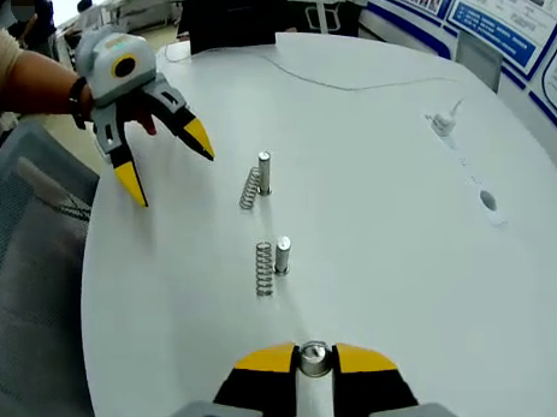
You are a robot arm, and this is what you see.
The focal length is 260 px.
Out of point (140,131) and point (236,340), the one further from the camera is point (140,131).
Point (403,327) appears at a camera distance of 0.210 meters.
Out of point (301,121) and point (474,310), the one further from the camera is point (301,121).
